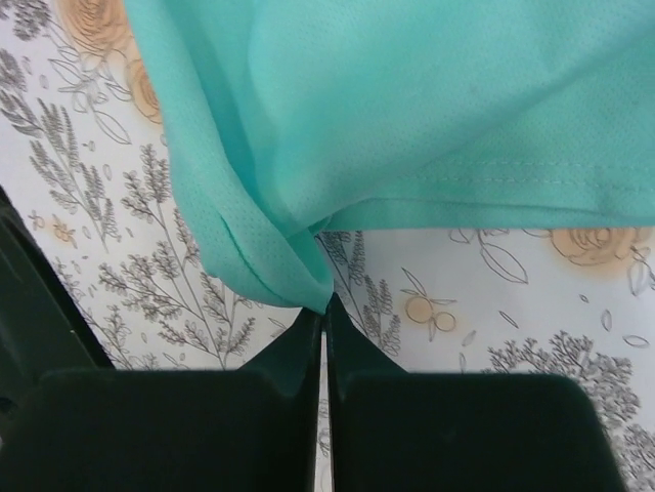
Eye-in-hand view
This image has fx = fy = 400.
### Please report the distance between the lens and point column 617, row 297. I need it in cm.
13.7

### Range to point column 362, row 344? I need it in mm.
95

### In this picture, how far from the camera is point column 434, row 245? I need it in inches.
5.9

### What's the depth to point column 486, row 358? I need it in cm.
15.8

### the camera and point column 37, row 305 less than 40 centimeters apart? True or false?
True.

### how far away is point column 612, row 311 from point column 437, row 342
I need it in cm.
6.2

